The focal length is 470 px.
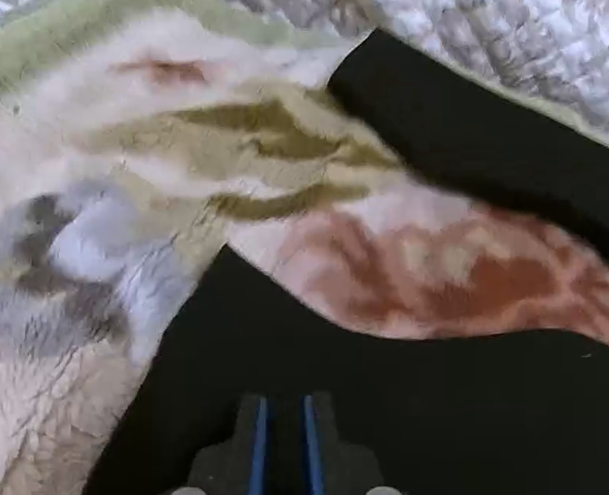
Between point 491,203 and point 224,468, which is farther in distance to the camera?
point 491,203

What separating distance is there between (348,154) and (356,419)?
14.8cm

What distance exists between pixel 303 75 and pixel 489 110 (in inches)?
5.07

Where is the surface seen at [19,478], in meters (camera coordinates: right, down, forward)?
(-0.074, 0.059, 0.096)

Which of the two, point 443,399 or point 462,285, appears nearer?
point 443,399

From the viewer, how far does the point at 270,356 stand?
146 millimetres

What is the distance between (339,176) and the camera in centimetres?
23.4

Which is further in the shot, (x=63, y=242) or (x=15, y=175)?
(x=15, y=175)

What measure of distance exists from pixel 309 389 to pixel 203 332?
0.122 feet

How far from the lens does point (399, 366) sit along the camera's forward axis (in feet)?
0.540

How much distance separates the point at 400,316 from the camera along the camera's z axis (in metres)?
0.202

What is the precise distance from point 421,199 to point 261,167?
0.318ft

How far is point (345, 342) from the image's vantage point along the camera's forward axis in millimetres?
169

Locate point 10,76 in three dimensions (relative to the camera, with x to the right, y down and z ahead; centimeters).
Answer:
(-15.1, -9.2, 20.1)

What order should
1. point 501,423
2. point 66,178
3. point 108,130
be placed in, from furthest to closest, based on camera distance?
point 108,130 > point 66,178 > point 501,423

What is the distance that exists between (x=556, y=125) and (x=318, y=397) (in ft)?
1.018

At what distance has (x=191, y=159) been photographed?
20.2 centimetres

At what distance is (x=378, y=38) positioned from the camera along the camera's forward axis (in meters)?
0.296

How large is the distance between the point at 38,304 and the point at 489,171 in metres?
0.237

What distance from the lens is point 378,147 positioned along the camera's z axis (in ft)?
0.865

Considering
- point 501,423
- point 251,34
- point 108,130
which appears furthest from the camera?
point 251,34

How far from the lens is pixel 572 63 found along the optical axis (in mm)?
382

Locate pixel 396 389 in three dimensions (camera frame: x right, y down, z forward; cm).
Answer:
(3.2, 4.8, 15.6)
